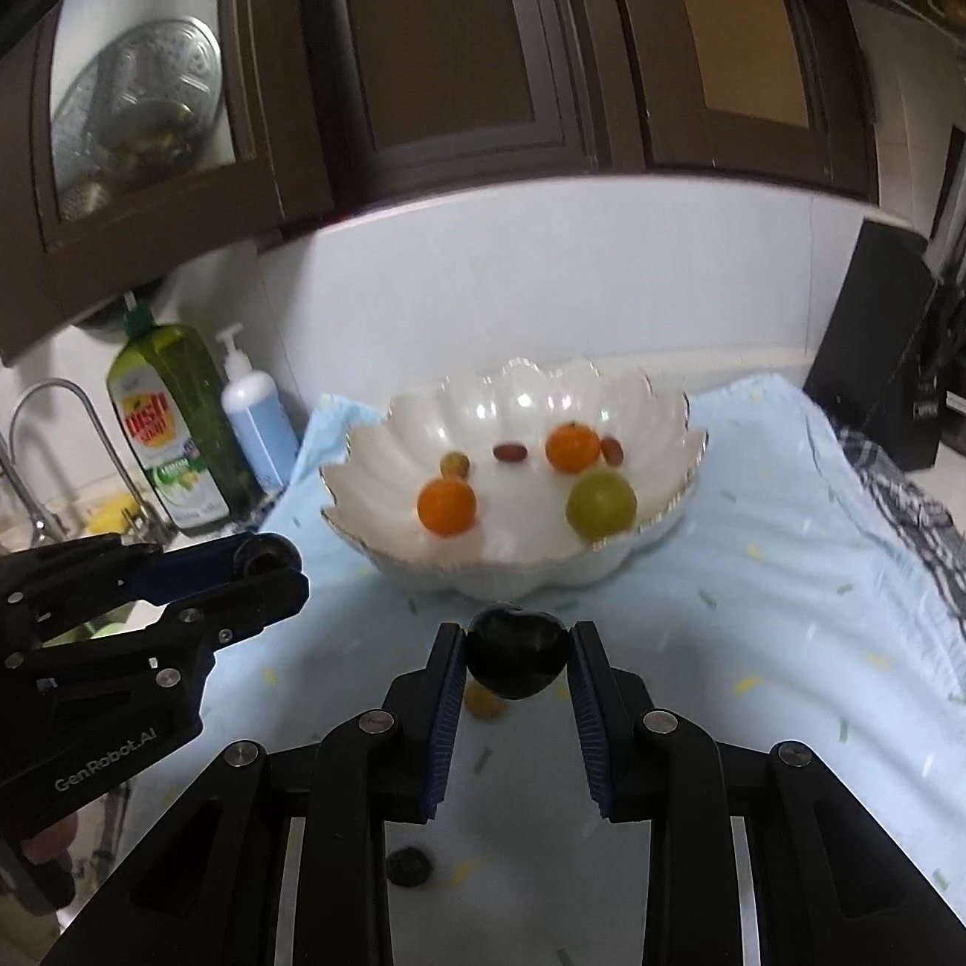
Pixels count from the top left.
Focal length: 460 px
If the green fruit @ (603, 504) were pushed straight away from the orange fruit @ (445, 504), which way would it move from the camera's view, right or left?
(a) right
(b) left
a
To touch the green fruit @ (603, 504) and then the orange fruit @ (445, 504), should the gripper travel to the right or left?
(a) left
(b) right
a
